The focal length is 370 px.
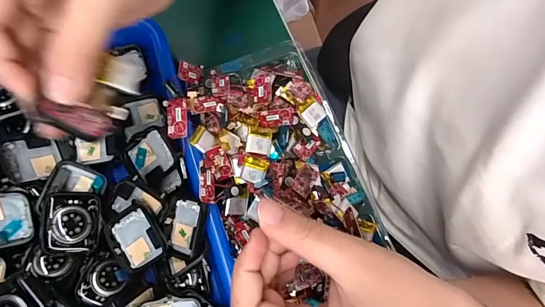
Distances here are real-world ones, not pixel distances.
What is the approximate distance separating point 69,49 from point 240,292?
133mm

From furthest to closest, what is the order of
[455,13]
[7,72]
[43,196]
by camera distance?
[43,196] → [455,13] → [7,72]

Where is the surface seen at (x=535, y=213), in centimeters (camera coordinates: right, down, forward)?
(15.0, 3.4, 21.2)

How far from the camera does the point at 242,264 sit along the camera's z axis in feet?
0.568

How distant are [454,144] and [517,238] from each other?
0.069 metres

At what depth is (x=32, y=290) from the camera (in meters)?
0.221

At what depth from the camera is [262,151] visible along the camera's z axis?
0.934 ft

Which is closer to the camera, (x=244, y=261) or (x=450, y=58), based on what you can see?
(x=244, y=261)

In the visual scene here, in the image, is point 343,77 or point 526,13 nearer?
point 526,13

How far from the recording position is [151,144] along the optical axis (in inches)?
10.94

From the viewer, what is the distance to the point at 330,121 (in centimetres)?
30.4

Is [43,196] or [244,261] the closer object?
[244,261]

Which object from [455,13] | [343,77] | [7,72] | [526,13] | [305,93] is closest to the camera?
[7,72]

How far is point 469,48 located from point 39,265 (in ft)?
0.998

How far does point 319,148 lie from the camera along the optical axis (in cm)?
30.6

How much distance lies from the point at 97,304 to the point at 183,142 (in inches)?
4.74

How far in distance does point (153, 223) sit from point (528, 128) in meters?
0.236

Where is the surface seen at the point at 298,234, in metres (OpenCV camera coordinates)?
(0.012, 0.037, 0.169)

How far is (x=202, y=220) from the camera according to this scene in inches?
9.85

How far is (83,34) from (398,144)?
0.255 metres

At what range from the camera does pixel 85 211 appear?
0.830ft

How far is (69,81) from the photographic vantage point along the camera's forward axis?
172 mm

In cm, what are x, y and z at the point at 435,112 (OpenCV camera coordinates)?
(11.8, -3.0, 27.0)
